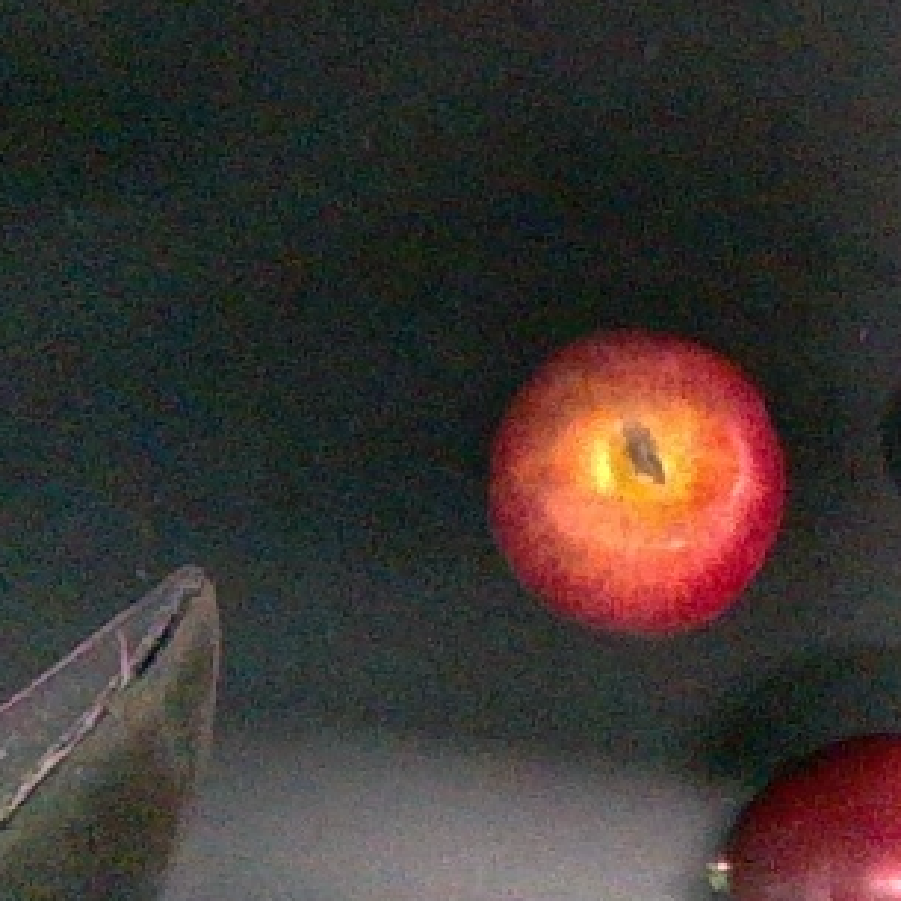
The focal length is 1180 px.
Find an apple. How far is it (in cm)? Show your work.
Position in the image: (639, 462)
Edges: (638, 332), (638, 633)
Size in the image = 633 - 332 = 301 px
Physical size: about 6.9 cm
Depth = focal length * physical size / size in the image = 1180 * 6.9 / 301 = 27.0 cm
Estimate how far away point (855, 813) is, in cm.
24.5
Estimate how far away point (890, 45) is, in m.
0.372
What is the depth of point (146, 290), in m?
0.325
